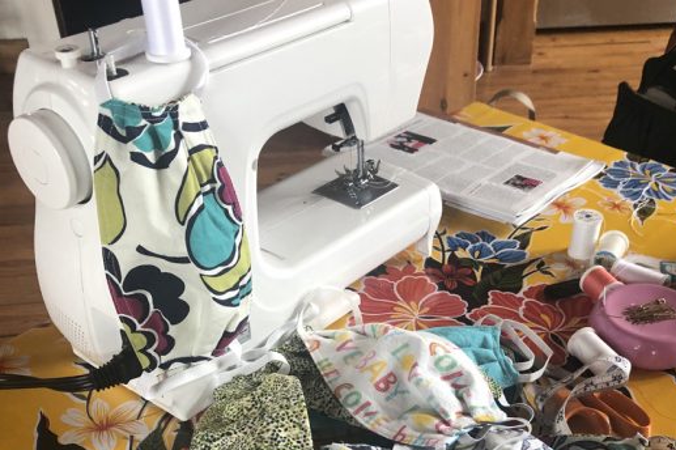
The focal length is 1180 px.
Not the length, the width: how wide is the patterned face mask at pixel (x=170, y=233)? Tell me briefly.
About 100 mm across.
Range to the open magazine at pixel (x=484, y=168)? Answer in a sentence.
It's about 1206 mm away.
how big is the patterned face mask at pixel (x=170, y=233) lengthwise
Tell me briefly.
182 mm, roughly.
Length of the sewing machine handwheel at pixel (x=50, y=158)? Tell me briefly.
73 mm or so.
